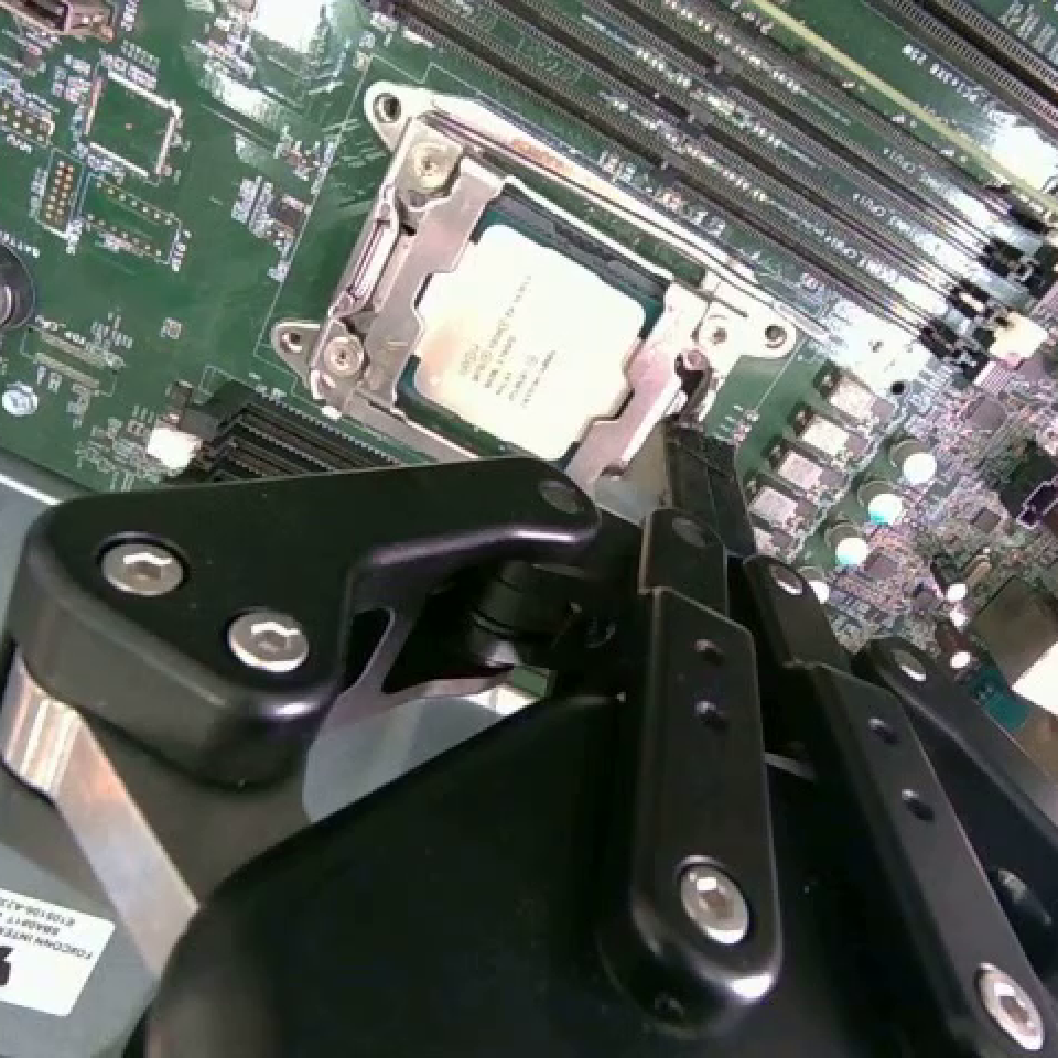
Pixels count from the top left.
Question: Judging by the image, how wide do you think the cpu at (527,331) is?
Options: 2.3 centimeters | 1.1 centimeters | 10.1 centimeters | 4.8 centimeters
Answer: 4.8 centimeters

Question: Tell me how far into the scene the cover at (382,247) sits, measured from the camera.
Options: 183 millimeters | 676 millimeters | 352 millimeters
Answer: 183 millimeters

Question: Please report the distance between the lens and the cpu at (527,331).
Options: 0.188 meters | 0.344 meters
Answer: 0.188 meters

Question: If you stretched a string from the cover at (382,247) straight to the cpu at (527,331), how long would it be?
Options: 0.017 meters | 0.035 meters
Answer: 0.035 meters

